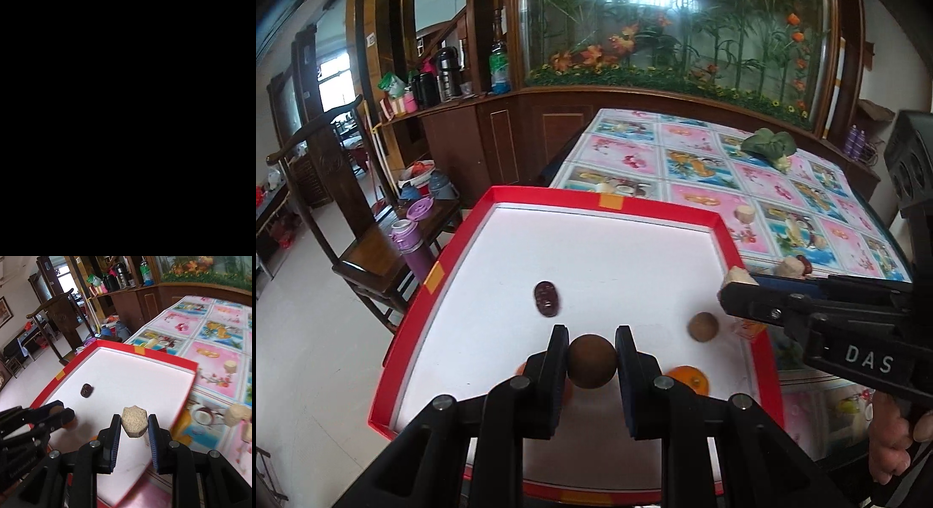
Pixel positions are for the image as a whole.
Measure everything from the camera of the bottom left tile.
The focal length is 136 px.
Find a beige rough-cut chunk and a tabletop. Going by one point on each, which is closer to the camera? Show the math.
Beige rough-cut chunk: at (134, 424), depth ≈ 11.0 cm
Tabletop: at (233, 345), depth ≈ 25.1 cm
Depths: 11.0 < 25.1
Closer: beige rough-cut chunk
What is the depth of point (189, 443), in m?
0.159
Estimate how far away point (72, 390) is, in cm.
27.1
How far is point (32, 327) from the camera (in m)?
2.542
